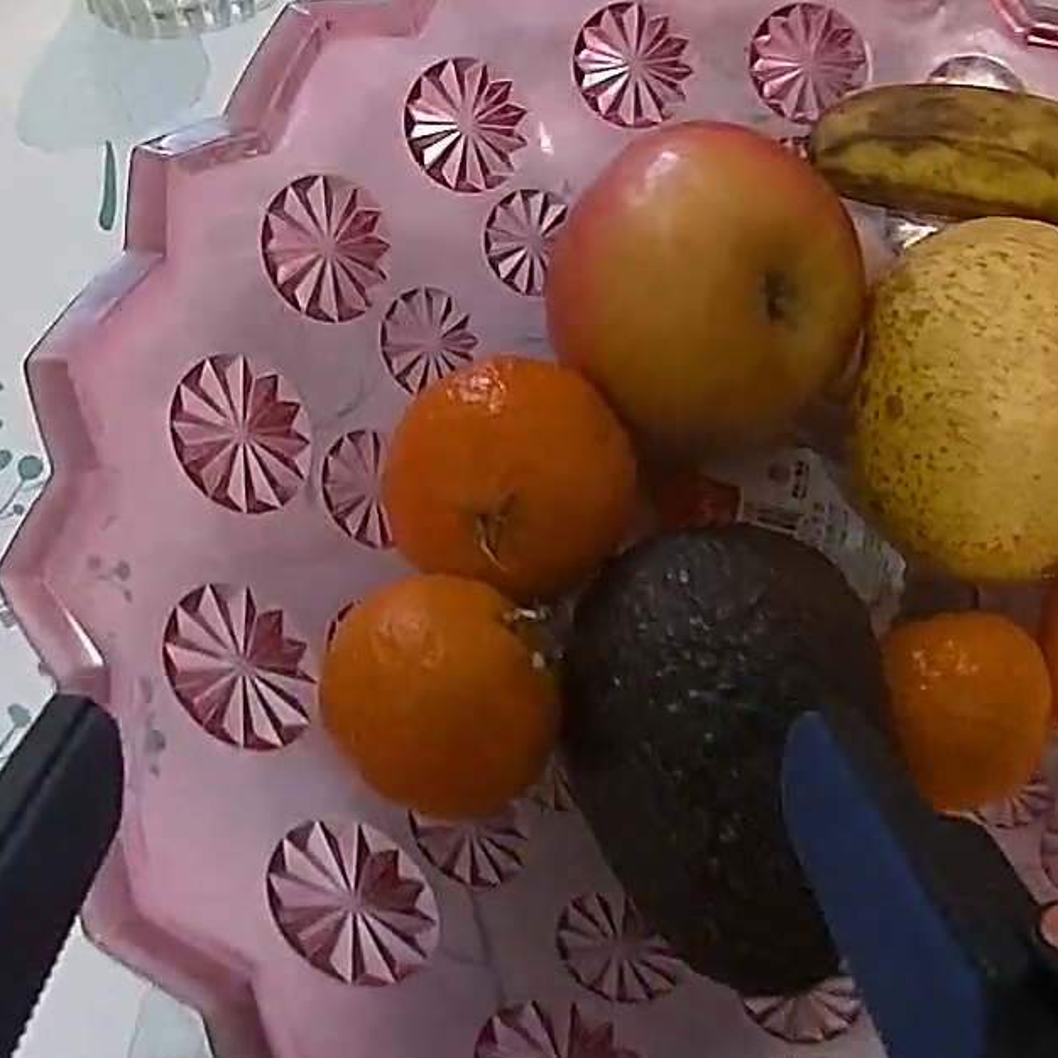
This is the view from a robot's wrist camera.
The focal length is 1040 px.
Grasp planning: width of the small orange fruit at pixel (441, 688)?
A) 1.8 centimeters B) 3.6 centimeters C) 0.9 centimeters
B
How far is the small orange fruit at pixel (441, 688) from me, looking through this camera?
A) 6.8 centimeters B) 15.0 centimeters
B
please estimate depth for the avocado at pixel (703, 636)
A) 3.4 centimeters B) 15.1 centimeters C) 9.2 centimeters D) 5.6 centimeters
B
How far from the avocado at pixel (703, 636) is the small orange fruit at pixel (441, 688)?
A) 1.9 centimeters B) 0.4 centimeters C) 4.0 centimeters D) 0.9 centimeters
C
